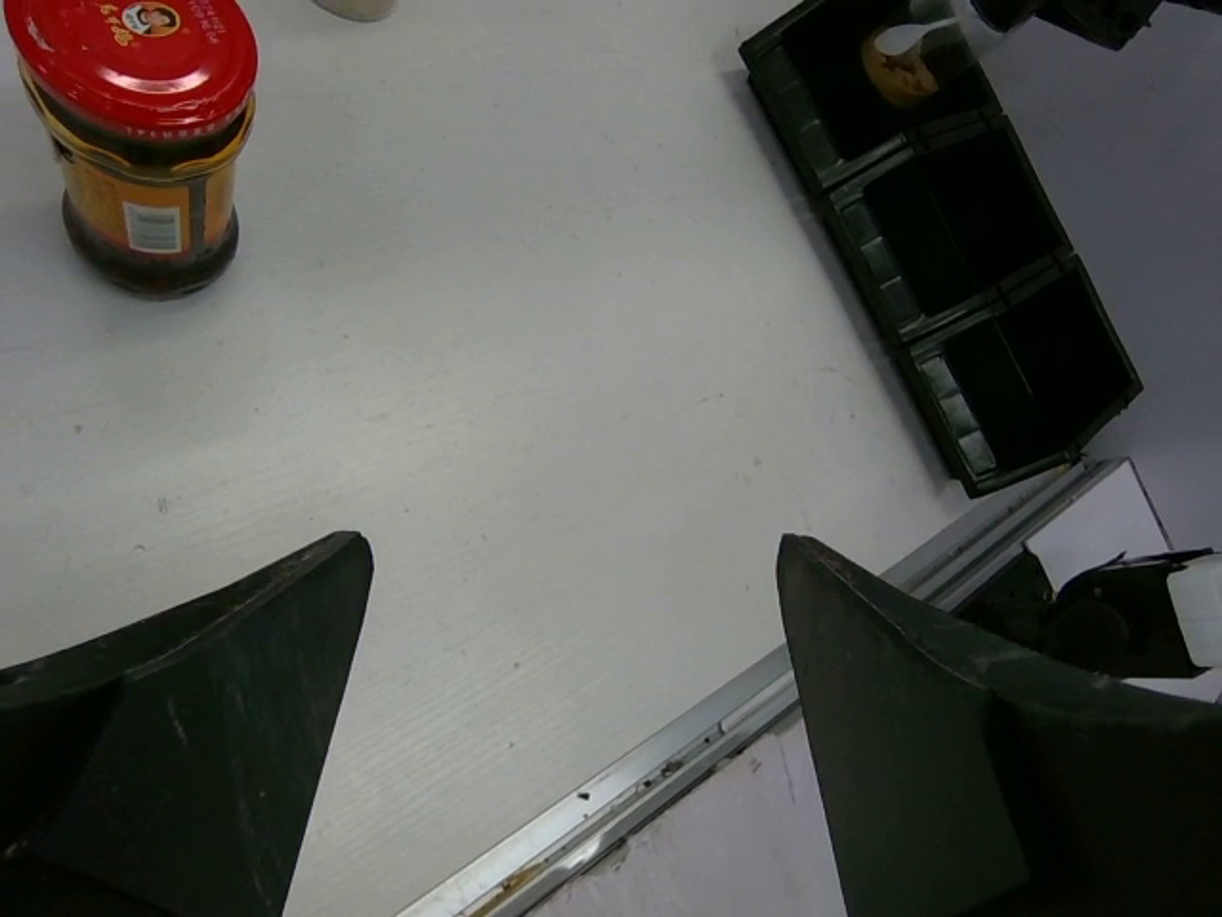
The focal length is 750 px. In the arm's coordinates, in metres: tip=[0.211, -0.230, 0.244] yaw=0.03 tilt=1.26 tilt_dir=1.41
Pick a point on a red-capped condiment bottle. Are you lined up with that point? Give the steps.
Red-capped condiment bottle: pixel (142, 86)
Where the gripper would land if it went straight down: (337, 639)
Offset right in the image ≈ -0.100 m
Offset up in the image ≈ 0.145 m
Image right, in the arm's axes = (cos(yaw), sin(yaw)) = (cos(0.03), sin(0.03)) = (1.000, 0.030)
Image up, in the arm's axes = (-sin(yaw), cos(yaw)) = (-0.030, 1.000)
Move = offset right × image right + offset up × image up = -0.100 × (1.000, 0.030) + 0.145 × (-0.030, 1.000) = (-0.104, 0.142) m
Goal = tip + move = (0.211, -0.230) + (-0.104, 0.142) = (0.107, -0.088) m
Distance to move = √((-0.104)² + 0.142²) = 0.176 m
Lined up (within 0.02 m)? 0.176 ≥ 0.02, so no
